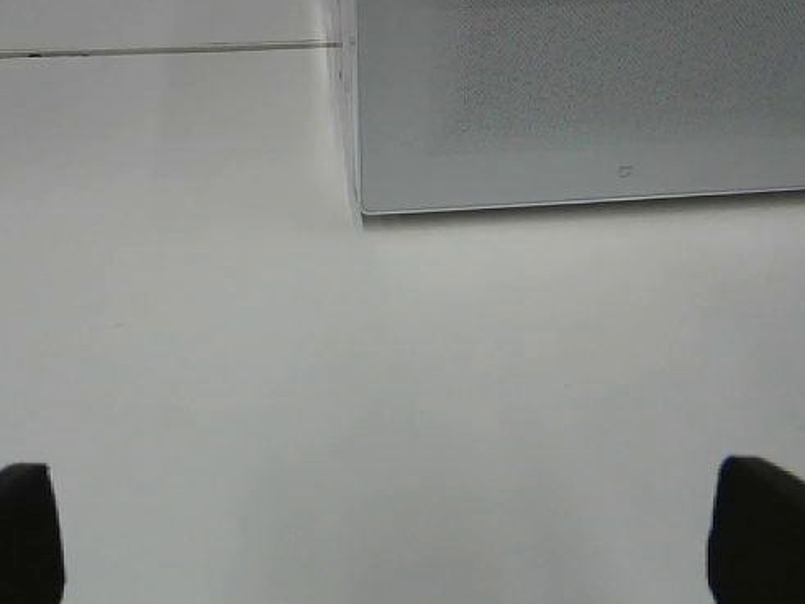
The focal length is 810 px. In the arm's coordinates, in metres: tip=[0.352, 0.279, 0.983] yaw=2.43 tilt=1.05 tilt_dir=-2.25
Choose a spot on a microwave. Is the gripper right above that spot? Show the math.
Microwave: at (515, 77)
Where the gripper would land: below the image
Gap right in the image ≈ 0.064 m
Gap up in the image ≈ 0.315 m
Image right, in the arm's axes = (cos(yaw), sin(yaw)) = (cos(2.43), sin(2.43)) = (-0.757, 0.653)
Image up, in the arm's axes = (-sin(yaw), cos(yaw)) = (-0.653, -0.757)
Move = gap right × image right + gap up × image up = 0.064 × (-0.757, 0.653) + 0.315 × (-0.653, -0.757) = (-0.254, -0.197) m
Goal = tip + move = (0.352, 0.279) + (-0.254, -0.197) = (0.098, 0.082) m
Distance to move = √((-0.254)² + (-0.197)²) = 0.321 m
Lined up (within 0.02 m)? 0.321 ≥ 0.02, so no
